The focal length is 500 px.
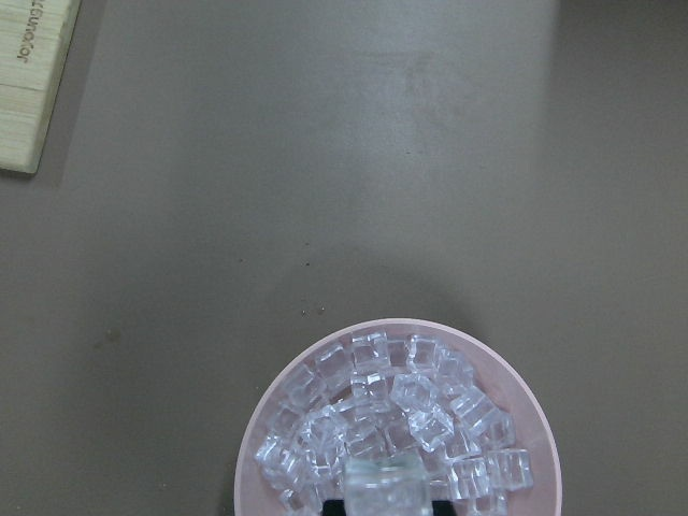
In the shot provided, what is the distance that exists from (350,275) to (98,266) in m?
0.20

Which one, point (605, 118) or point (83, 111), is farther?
point (605, 118)

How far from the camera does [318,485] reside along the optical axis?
334mm

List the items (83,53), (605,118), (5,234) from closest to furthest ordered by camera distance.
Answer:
(5,234)
(83,53)
(605,118)

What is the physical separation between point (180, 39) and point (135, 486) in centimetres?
36.4

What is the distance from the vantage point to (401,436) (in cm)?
34.4

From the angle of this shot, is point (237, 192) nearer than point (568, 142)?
Yes

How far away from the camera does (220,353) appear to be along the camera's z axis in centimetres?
39.2

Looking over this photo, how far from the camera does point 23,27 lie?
1.309 ft

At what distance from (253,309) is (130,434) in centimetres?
13.1

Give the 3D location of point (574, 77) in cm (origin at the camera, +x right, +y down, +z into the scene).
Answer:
(20.9, -16.3, 45.3)

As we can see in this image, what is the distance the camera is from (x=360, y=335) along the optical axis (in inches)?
12.59

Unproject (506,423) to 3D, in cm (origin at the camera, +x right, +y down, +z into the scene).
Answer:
(11.0, 11.4, 33.9)

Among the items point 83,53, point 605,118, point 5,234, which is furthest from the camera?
point 605,118

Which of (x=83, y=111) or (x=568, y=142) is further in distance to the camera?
(x=568, y=142)

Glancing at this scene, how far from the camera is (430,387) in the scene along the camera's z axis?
34.1 cm

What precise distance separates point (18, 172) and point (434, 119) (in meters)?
0.35

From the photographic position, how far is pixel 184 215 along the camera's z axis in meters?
0.41

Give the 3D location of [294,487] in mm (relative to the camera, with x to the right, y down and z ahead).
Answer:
(-34, 153, 329)

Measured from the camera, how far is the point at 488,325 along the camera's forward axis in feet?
1.36

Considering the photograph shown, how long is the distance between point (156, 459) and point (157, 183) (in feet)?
0.71

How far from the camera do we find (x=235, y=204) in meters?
0.41

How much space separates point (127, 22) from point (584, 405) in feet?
1.65
